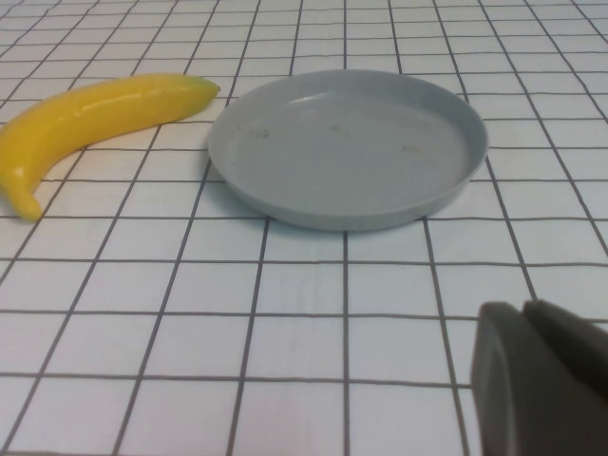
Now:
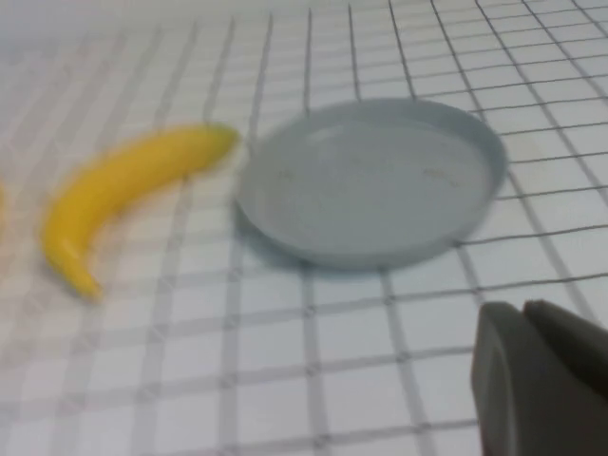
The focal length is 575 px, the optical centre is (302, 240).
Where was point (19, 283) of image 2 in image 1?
out of view
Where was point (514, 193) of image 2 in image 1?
[489, 177]
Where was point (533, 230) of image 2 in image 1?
[503, 214]
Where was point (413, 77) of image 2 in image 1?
[402, 55]
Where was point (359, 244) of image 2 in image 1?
[325, 208]
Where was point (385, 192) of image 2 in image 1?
[358, 161]
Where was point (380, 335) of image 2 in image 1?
[334, 298]
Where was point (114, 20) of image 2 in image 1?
out of view
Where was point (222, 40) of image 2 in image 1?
out of view
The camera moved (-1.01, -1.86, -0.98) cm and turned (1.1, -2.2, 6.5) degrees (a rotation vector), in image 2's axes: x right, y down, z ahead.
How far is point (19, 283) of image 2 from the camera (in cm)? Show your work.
Match in image 1: out of view, so can't triangulate
Estimated depth ~ 43.0 cm
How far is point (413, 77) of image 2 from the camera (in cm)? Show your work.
Match in image 1: (402, 55)
Lens distortion: small
Without the rotation = (402, 55) rotated by (-1.1, 2.2, -6.5) degrees = (403, 55)
Parallax in y = 55 - 77 = -22 px
Pixels from centre = 55 - 240 = -185 px
Depth = (focal length * move down - pixels from centre * move ahead) / parallax = (575 * (-1.86) - (-185) * (-0.98)) / (-22) = (-1069.5 - 181.3) / (-22) = -1250.8 / (-22) = 56.9 cm
